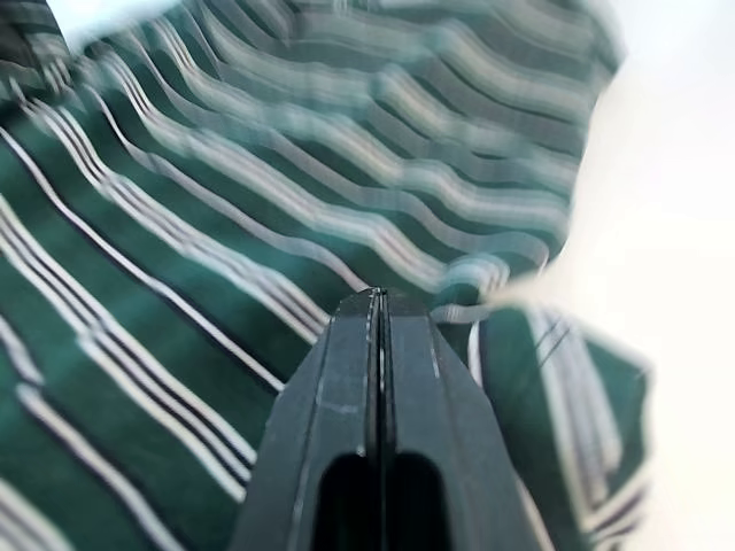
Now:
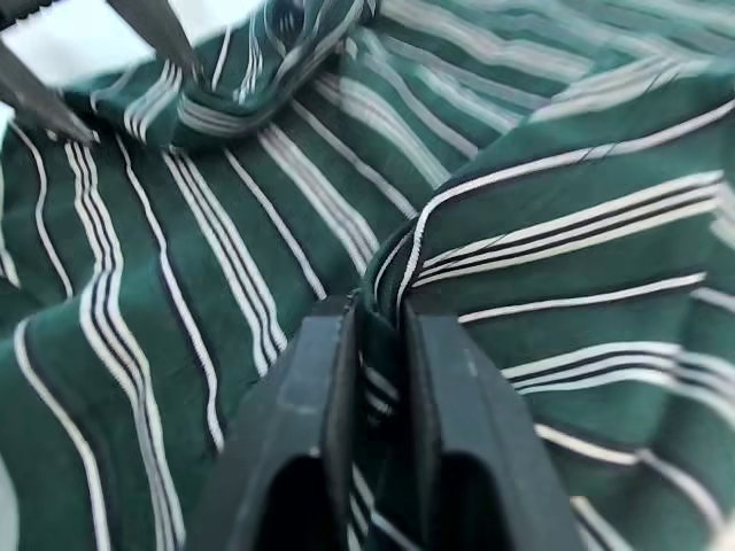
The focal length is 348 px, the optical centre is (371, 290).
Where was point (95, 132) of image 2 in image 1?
out of view
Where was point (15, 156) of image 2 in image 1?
out of view
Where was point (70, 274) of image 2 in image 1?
out of view
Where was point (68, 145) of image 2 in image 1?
out of view
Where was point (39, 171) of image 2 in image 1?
out of view
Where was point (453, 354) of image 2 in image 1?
on the gripper
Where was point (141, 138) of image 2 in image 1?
out of view
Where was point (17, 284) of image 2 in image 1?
out of view
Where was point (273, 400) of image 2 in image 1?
on the gripper
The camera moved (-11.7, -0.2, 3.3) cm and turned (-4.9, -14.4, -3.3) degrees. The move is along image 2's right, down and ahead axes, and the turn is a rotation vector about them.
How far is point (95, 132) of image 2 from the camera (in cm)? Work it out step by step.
In image 1: out of view, so can't triangulate
Depth ≈ 17.3 cm
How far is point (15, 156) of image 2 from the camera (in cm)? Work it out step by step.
In image 1: out of view, so can't triangulate
Depth ≈ 17.1 cm
